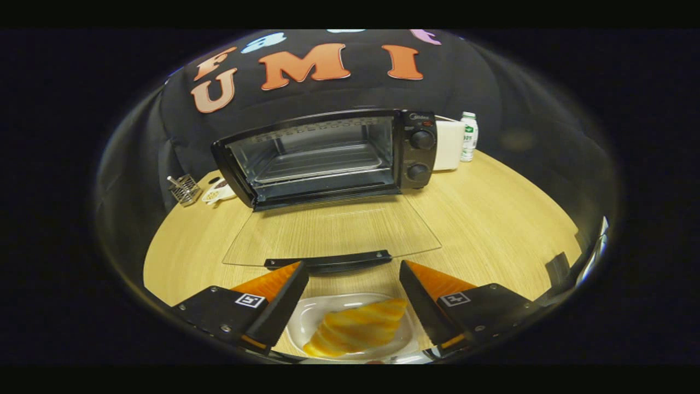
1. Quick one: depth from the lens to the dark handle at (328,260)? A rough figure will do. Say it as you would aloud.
Twenty centimetres
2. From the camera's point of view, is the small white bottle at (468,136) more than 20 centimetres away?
Yep
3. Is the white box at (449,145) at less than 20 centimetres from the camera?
Nope
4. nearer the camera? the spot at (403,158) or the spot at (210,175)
The spot at (403,158)
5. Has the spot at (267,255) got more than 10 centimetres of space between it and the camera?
Yep
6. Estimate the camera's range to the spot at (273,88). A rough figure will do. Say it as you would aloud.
Fifty-five centimetres
